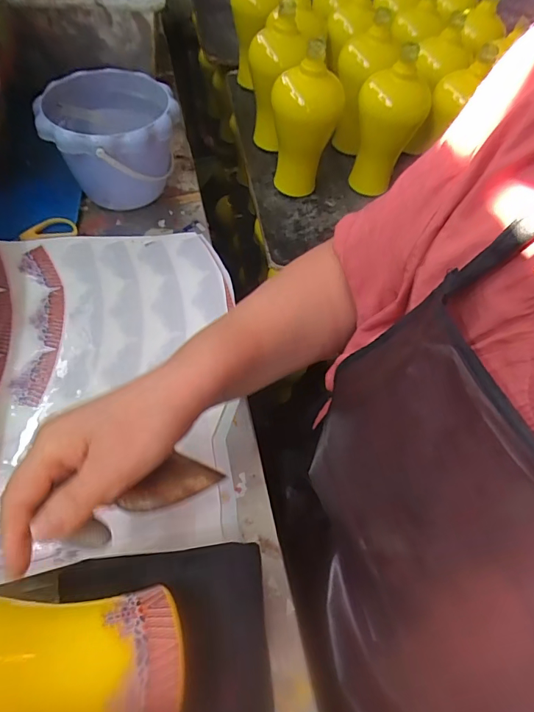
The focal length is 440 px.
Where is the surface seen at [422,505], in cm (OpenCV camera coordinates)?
(7.8, 7.5, 22.2)

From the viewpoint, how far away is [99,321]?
471mm

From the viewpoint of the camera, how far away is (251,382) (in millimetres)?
341

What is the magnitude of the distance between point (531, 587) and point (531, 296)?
124 mm

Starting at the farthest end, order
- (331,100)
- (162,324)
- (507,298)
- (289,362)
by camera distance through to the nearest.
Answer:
(331,100) > (162,324) > (289,362) > (507,298)

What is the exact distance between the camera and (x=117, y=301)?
0.490m

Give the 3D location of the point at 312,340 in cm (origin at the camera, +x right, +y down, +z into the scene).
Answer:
(3.7, -1.2, 36.5)

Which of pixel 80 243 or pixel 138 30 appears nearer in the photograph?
pixel 80 243

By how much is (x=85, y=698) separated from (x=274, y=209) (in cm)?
65.5

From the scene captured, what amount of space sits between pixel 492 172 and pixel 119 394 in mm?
235

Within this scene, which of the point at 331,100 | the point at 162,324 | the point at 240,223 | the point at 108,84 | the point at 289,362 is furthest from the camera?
the point at 240,223

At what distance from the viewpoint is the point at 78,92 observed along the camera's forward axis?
535 mm

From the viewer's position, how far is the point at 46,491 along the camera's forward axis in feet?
0.829

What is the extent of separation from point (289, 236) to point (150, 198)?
0.212m

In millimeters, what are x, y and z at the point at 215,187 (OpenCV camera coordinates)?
(-132, -429, 1128)

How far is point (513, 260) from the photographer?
208mm

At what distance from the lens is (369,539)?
0.251 m

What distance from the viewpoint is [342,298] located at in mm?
373

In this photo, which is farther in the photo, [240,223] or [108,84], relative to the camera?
[240,223]

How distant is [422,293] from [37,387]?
14.00 inches

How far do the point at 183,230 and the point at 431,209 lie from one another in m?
0.379

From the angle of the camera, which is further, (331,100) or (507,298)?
(331,100)

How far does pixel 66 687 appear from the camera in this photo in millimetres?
202
